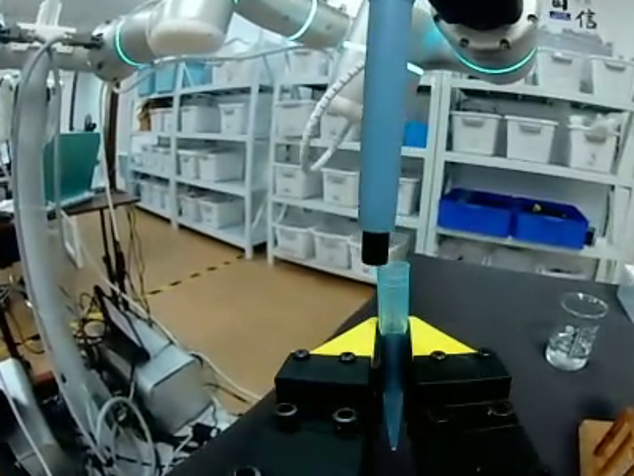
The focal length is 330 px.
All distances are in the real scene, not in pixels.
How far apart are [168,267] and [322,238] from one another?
48.32 inches

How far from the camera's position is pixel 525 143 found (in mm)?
1448

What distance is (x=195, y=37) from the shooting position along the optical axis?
416mm

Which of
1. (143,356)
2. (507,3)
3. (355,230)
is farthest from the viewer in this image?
(355,230)

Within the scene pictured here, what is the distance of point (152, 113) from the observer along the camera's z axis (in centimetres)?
334.9

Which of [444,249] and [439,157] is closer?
[439,157]

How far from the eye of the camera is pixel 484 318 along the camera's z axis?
0.443 metres

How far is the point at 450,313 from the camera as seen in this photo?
467 mm

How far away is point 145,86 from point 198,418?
373.9 centimetres

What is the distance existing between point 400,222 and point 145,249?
2.194 meters

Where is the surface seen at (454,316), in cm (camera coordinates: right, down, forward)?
(19.6, 12.0, 45.6)

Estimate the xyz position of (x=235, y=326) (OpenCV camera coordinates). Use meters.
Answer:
(-0.462, 0.481, 1.766)

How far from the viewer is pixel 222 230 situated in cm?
293.3

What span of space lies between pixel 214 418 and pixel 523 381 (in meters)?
0.975

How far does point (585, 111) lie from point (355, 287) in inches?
74.89

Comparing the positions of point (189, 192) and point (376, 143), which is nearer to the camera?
point (376, 143)

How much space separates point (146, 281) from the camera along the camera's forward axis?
215.6cm

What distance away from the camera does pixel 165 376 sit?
87.0cm

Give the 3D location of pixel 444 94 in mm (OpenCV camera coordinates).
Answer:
(675, -784, 1608)

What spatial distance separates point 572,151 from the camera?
4.268 ft

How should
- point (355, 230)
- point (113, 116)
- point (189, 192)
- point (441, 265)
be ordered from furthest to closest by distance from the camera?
point (113, 116)
point (189, 192)
point (355, 230)
point (441, 265)

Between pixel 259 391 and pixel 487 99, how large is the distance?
6.944 feet

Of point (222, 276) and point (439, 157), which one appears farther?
point (222, 276)
